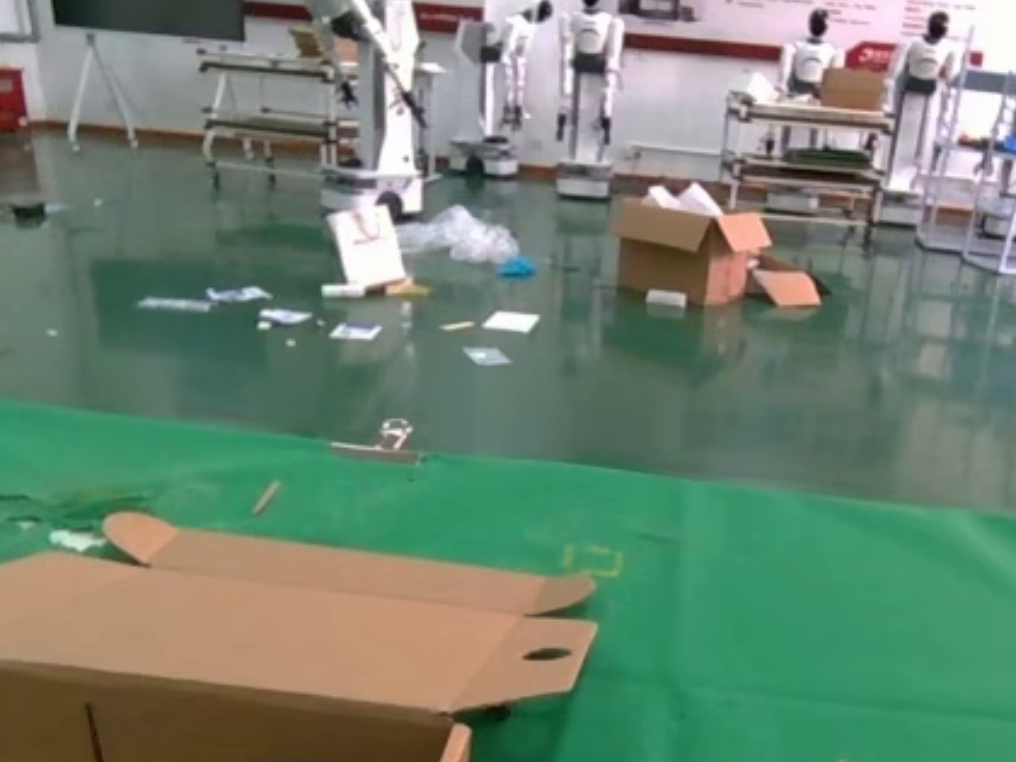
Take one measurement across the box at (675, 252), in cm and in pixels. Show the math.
Physical size ≈ 58.7 cm
Edge pixels: (619, 245), (749, 262)
Size in pixels = √((749 - 619)² + (262 - 245)²) = 131 px
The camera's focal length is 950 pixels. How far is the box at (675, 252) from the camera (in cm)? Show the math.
Depth = focal length · physical size / size in pixels = 950 · 58.7 / 131 = 425.7 cm
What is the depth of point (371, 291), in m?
3.907
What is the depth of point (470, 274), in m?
4.352
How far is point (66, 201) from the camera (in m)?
4.823
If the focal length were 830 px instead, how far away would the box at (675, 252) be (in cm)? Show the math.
Depth = focal length · physical size / size in pixels = 830 · 58.7 / 131 = 371.9 cm
